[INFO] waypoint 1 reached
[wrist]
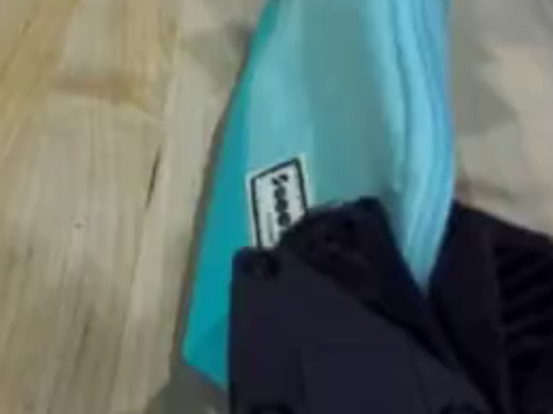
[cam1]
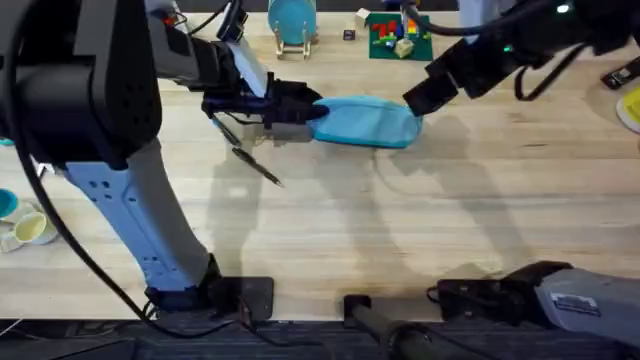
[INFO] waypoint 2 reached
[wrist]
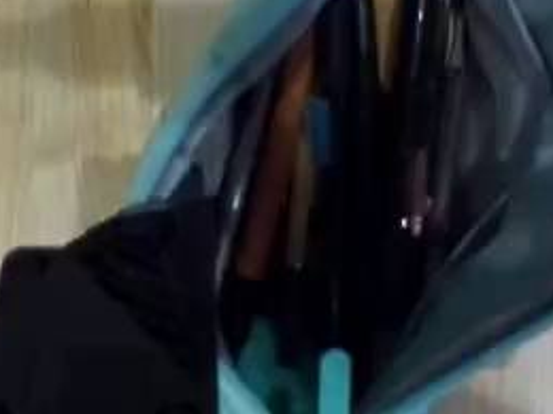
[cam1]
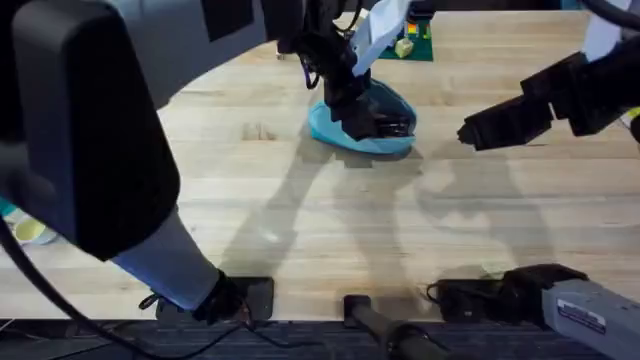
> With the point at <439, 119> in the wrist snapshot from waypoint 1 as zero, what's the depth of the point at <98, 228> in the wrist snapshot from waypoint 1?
Something like 5.4 cm.
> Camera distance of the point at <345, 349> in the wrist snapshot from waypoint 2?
It's 25.6 cm away.
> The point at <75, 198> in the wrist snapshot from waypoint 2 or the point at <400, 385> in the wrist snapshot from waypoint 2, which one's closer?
The point at <400, 385> in the wrist snapshot from waypoint 2 is in front.
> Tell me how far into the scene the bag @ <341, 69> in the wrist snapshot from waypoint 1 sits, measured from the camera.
22.6 cm.
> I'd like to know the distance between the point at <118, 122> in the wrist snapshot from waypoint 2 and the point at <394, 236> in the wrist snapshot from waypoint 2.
Estimated: 11.2 cm.
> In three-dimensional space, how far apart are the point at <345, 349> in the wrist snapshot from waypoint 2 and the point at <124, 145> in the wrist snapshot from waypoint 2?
The distance is about 11.1 cm.
